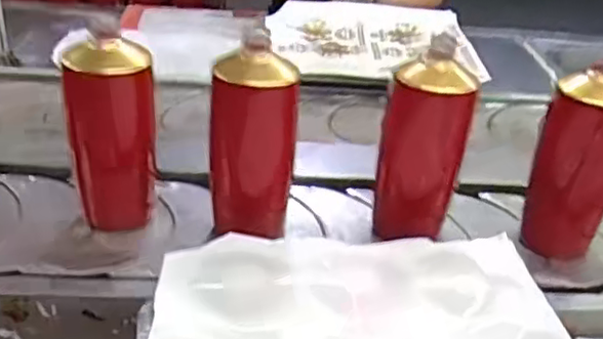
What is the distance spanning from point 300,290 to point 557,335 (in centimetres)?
20.0

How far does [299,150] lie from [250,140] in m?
0.22

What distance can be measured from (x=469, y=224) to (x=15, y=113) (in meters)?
0.60

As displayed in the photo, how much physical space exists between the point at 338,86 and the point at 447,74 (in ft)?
1.46

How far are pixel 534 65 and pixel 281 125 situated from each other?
827 millimetres

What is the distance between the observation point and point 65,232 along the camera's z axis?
0.67 m

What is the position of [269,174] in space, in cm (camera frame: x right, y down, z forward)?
(-3.0, 0.5, 64.3)

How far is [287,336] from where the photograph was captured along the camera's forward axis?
506mm

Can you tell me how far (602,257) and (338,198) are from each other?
290mm

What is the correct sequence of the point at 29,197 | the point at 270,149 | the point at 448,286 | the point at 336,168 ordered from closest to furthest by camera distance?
the point at 448,286, the point at 270,149, the point at 29,197, the point at 336,168

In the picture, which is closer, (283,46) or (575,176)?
(575,176)

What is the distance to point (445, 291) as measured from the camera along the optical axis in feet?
1.84

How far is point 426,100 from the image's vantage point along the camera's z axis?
623 millimetres

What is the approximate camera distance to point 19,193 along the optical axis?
724mm

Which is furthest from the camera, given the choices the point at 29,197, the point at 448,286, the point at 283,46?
the point at 283,46

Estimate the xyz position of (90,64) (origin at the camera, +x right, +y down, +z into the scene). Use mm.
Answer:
(-185, -93, 605)

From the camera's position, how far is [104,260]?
0.64 m

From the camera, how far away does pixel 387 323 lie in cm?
53.3

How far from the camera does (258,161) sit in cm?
63.6

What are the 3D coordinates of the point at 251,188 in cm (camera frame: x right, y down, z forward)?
(-4.7, 1.9, 64.6)

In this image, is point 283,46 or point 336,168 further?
point 283,46

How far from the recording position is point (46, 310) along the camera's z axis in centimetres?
56.3
